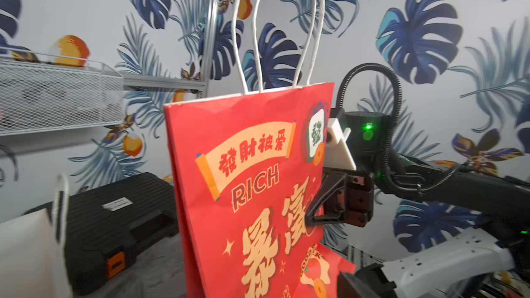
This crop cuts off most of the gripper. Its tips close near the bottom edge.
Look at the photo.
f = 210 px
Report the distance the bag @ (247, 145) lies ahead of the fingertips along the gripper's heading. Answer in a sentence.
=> Along the tool axis, the bag @ (247, 145) sits beyond the tool tip by 6cm.
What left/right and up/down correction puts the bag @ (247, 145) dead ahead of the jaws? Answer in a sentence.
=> Depth aside, aligning with the bag @ (247, 145) needs a move of 0cm right and 4cm up.
